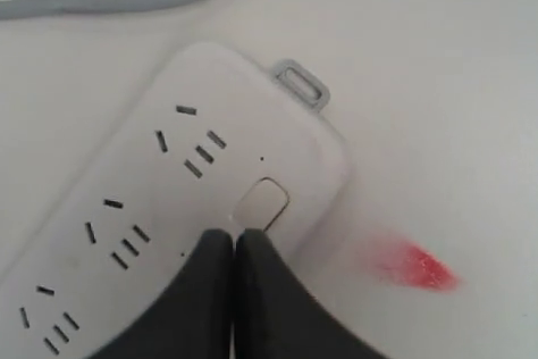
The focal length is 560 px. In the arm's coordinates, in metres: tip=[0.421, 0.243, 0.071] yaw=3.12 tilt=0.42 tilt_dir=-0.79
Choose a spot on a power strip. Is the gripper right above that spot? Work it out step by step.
Power strip: pixel (220, 148)
Going straight down, the gripper lands at: (286, 236)
Offset right in the image ≈ -0.022 m
Offset up in the image ≈ 0.028 m
Image right, in the arm's axes = (cos(yaw), sin(yaw)) = (cos(3.12), sin(3.12)) = (-1.000, 0.022)
Image up, in the arm's axes = (-sin(yaw), cos(yaw)) = (-0.022, -1.000)
Move = offset right · image right + offset up · image up = -0.022 · (-1.000, 0.022) + 0.028 · (-0.022, -1.000) = (0.021, -0.028) m
Target = tip + move = (0.421, 0.243) + (0.021, -0.028) = (0.442, 0.215) m
Distance to move = √(0.021² + (-0.028)²) = 0.035 m
Lined up (within 0.02 m)? 0.035 ≥ 0.02, so no
